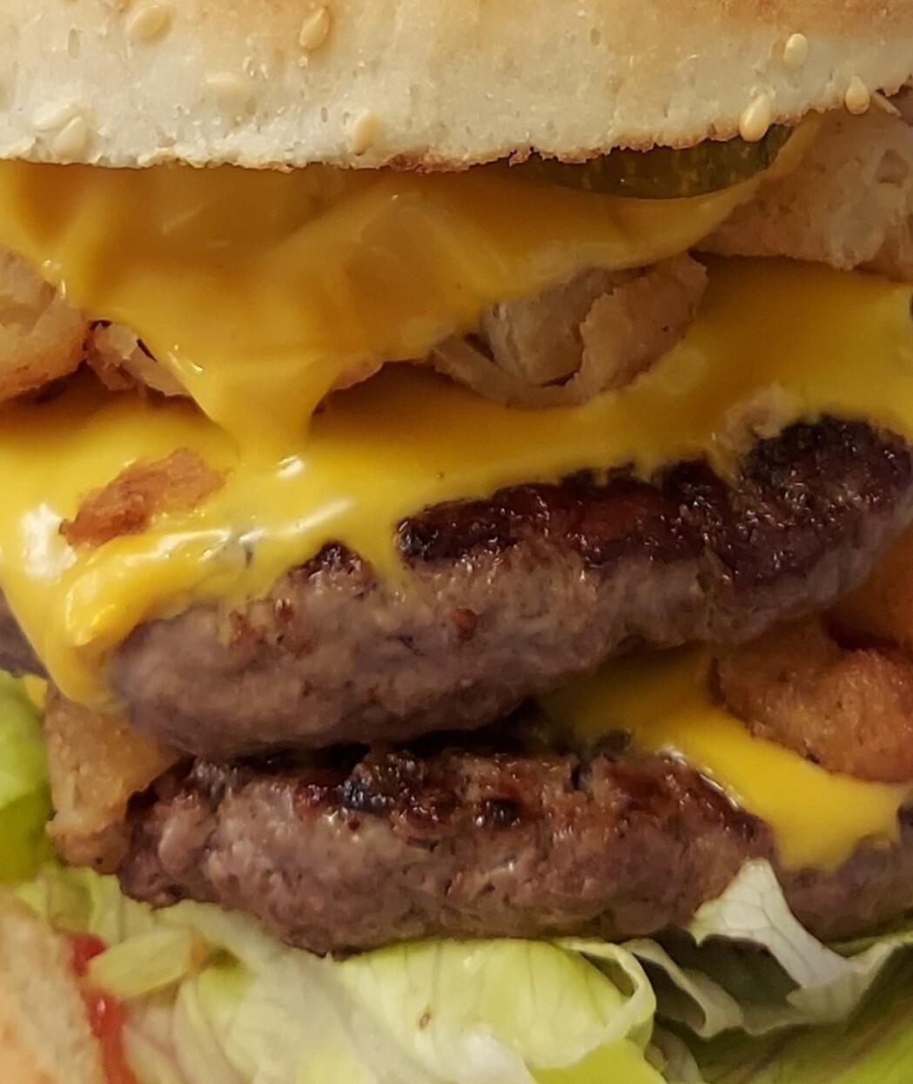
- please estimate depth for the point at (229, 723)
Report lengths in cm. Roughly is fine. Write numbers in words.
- Nineteen centimetres
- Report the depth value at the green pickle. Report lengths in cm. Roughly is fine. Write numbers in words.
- Nineteen centimetres
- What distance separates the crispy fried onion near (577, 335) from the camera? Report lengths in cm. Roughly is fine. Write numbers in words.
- Twenty centimetres
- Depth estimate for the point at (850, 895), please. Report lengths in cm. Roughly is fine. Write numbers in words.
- Twenty centimetres
